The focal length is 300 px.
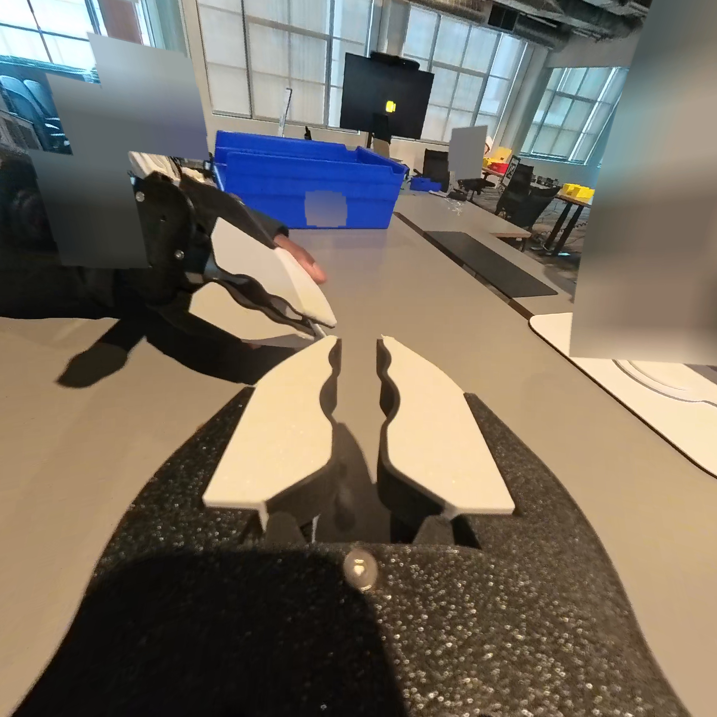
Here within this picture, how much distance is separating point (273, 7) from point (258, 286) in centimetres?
679.5

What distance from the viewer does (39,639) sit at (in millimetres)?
119

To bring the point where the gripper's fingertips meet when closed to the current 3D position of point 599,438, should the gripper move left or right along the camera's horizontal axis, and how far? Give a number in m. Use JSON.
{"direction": "right", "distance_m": 0.192}

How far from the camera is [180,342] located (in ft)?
0.849

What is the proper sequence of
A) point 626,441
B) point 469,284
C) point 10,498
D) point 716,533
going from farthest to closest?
point 469,284 → point 626,441 → point 716,533 → point 10,498

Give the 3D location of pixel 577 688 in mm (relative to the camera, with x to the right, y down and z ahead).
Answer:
(27, 42, 38)

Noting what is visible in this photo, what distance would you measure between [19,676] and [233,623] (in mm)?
151

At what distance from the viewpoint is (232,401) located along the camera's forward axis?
0.087m

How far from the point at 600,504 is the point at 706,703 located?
0.282 ft

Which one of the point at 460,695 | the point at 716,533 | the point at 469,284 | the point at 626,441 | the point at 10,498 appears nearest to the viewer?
the point at 460,695

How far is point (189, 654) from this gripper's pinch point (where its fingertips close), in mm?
117

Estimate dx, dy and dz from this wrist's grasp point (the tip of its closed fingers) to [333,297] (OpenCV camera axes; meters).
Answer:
(-0.028, -0.061, 0.208)

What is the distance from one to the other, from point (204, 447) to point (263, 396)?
0.021m

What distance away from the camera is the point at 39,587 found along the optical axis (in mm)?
130

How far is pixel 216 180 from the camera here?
1.563ft

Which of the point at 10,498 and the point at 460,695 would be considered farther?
the point at 10,498

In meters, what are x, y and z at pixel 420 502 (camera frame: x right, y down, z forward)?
(0.014, 0.032, 0.067)

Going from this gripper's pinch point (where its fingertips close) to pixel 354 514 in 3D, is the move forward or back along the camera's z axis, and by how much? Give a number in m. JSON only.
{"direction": "forward", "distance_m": 0.028}

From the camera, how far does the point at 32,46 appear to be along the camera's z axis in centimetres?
355.2

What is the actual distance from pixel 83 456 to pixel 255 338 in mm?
119

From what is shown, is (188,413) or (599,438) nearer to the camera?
(188,413)

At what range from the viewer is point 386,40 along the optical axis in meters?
4.955

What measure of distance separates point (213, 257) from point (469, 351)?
242 mm

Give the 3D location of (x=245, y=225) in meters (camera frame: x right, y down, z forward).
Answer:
(-0.066, -0.078, 0.176)

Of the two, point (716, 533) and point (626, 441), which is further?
point (626, 441)

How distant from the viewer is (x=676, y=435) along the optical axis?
24.9 centimetres

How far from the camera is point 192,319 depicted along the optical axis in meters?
0.197
